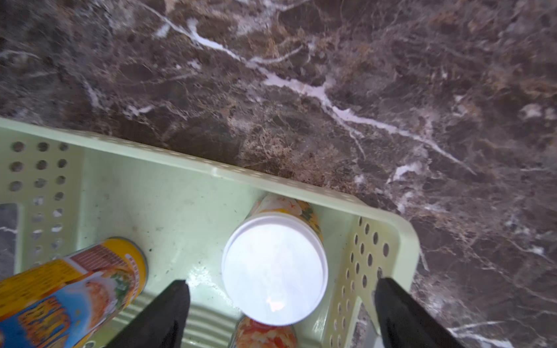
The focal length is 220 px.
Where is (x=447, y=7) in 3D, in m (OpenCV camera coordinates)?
(0.138, -0.127, 0.176)

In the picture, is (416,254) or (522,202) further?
(522,202)

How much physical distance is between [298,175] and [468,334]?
20.6 cm

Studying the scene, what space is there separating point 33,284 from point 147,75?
17.3 centimetres

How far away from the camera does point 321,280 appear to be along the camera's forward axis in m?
0.13

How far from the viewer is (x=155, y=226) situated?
0.22 m

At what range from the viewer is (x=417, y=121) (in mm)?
189

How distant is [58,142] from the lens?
202mm

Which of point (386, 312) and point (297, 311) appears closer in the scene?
point (386, 312)

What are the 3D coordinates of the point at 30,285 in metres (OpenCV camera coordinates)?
(-0.171, 0.071, 0.156)

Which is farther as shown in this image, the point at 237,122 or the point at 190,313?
the point at 190,313

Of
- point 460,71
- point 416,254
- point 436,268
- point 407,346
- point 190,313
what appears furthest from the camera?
point 190,313

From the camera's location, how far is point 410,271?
0.12 m

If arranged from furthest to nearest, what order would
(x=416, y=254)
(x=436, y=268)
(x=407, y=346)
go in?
(x=436, y=268)
(x=416, y=254)
(x=407, y=346)

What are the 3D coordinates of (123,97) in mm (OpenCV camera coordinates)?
(-150, -69, 214)

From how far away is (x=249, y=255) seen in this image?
0.444ft

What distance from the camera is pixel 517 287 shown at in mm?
197

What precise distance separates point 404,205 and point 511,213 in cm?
8.8

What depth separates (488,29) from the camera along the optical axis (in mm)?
175

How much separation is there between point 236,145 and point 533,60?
25.3 centimetres

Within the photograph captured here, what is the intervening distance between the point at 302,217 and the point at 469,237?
0.16 metres

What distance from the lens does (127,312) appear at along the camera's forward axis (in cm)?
24.1

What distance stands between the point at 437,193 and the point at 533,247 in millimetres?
91
